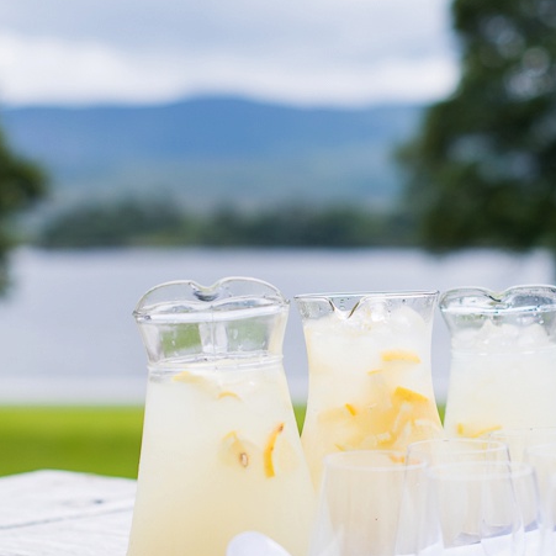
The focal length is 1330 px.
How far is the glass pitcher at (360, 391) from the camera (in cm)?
131.8
